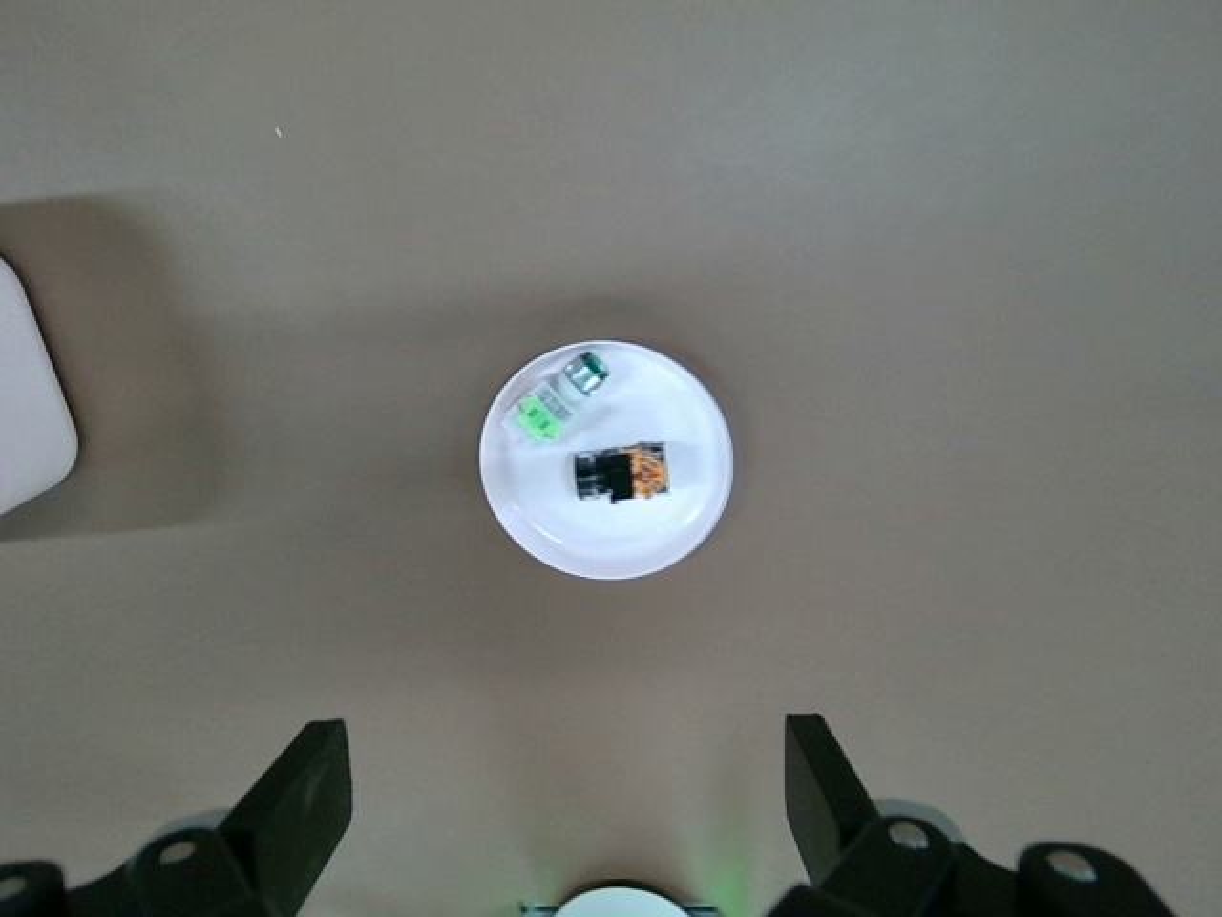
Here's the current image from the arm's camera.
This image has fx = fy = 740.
(1) How wide is the plate @ (652, 402) from the gripper's point of view?
A: 90 centimetres B: 41 centimetres C: 19 centimetres
Solution: C
